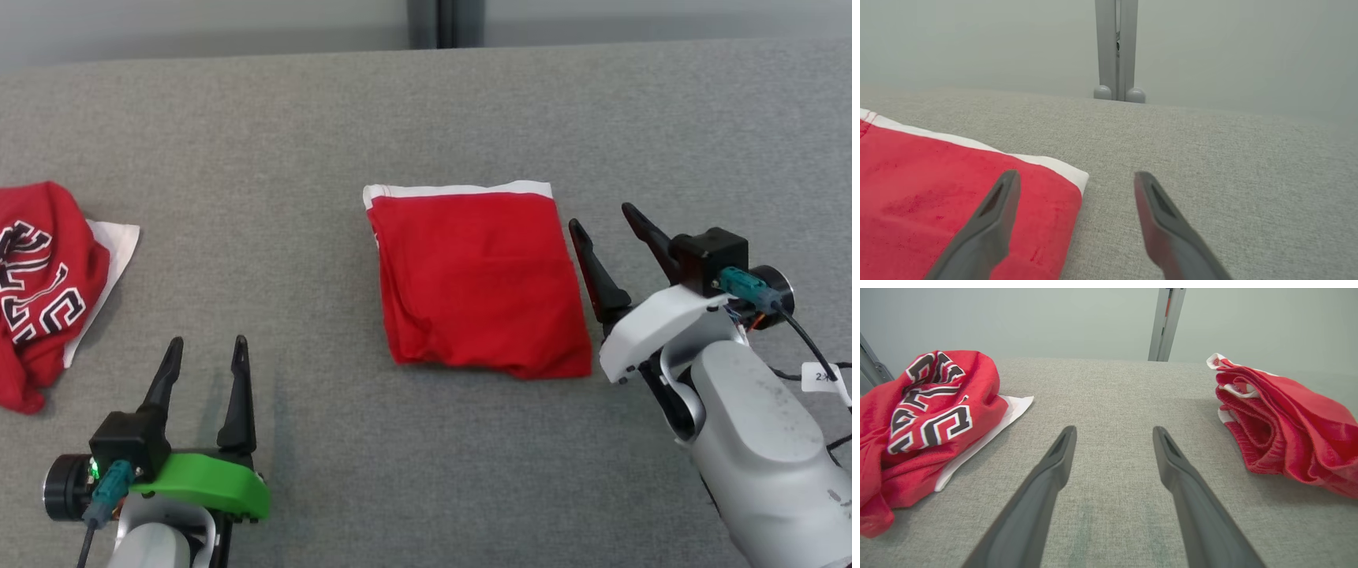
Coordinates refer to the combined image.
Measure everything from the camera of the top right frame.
What distance separates the spot at pixel x=883, y=6 from the camera? Report lengths in centimetres. Roughly is fine. 62
Is the spot at pixel x=1308, y=196 or the spot at pixel x=1116, y=262 the nearer one? spot at pixel x=1116, y=262
For the log: distance between the spot at pixel x=1219, y=26 and the spot at pixel x=1284, y=264? Report lengths in centimetres. Roughly is fine. 45
Is the spot at pixel x=1219, y=26 less than 68 centimeters away from where the picture was taken? Yes.
What's the range from the camera to the spot at pixel x=1291, y=215? Report lengths in centimetres. Roughly is fine. 20
